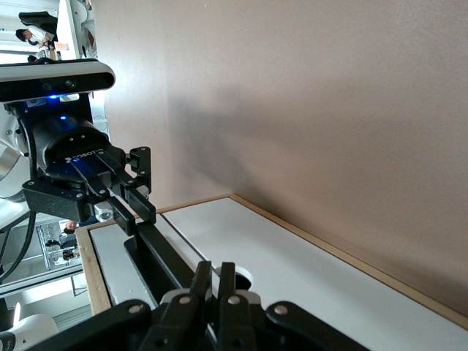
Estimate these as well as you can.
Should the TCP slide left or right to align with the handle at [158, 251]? left
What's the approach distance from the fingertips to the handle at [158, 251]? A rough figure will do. 4 cm in the pointing direction.
